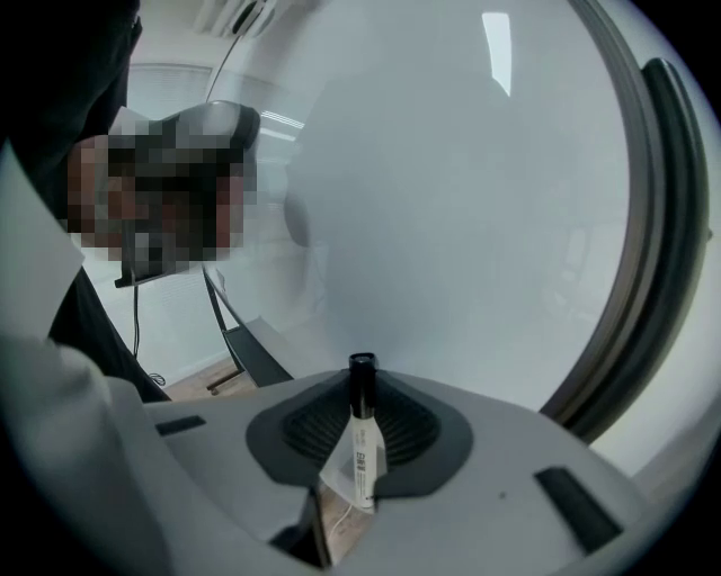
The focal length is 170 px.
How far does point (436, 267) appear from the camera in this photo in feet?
0.297

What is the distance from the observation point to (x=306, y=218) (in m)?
0.138

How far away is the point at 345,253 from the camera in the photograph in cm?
12.5

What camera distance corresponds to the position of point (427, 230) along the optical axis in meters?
0.088

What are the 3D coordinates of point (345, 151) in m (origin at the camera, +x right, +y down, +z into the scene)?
(-0.012, -0.096, 0.100)

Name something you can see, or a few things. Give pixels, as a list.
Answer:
- whiteboard marker (361,433)

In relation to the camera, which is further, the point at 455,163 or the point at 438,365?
the point at 438,365

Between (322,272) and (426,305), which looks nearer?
(426,305)

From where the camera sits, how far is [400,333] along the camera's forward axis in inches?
4.59

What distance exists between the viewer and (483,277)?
0.078 meters

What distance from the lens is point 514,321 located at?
73mm

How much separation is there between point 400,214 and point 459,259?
1.64 inches

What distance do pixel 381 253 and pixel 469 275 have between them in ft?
0.176

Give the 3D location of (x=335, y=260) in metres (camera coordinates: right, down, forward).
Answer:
(-0.021, -0.022, 0.133)

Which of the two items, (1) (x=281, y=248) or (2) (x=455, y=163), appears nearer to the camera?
(2) (x=455, y=163)

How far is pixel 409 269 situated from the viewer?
0.100 m

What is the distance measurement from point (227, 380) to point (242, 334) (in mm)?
1314

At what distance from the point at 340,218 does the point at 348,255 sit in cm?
2.8
